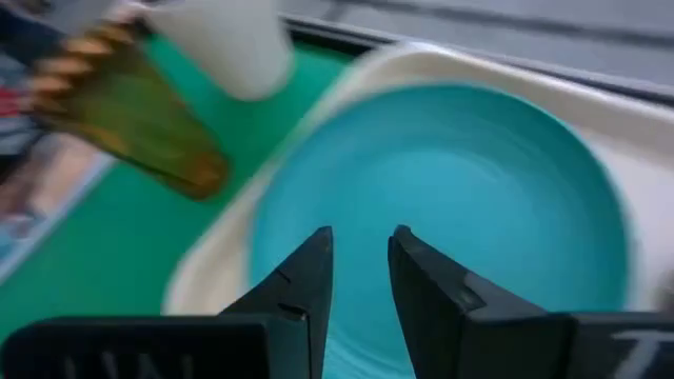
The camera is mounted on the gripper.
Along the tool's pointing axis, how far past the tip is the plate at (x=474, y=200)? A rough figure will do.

16 centimetres

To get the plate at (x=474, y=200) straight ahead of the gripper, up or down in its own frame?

down

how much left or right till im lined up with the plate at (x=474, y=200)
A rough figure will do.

right: 10 centimetres

